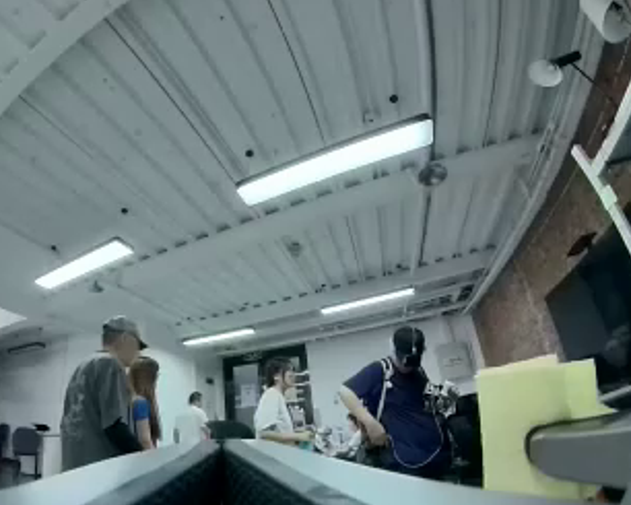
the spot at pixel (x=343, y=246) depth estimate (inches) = 140.7
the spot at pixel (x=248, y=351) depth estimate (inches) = 205.1
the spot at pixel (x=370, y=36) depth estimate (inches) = 64.6
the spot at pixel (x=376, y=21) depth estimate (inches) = 61.9
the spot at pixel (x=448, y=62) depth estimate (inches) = 74.6
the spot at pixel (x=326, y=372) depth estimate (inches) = 205.4
